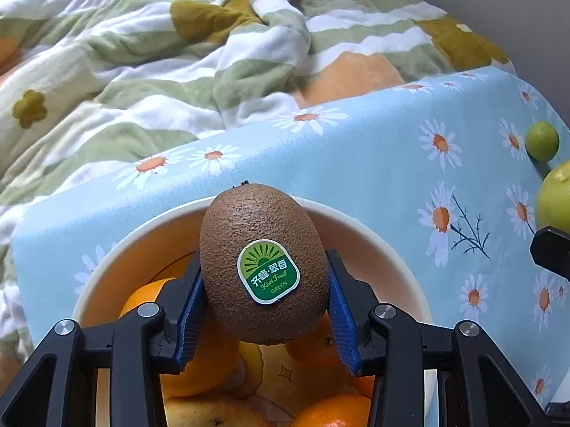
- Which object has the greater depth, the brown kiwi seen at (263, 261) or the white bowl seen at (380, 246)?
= white bowl
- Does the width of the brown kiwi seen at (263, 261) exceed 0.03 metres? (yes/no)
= Yes.
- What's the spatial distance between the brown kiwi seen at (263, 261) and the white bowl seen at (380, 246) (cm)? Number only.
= 8.6
